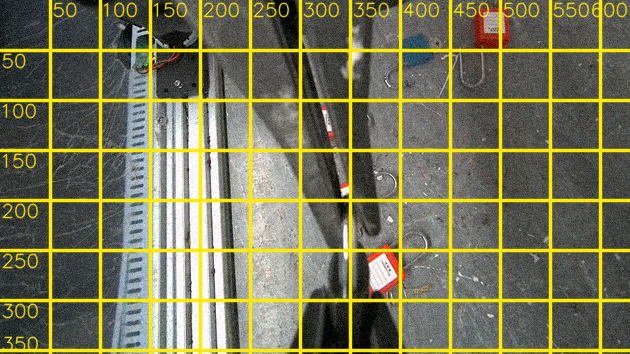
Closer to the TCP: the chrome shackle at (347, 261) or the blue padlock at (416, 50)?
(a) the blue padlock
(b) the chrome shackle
(b) the chrome shackle
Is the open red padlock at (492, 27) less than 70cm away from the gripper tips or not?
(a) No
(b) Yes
(b) Yes
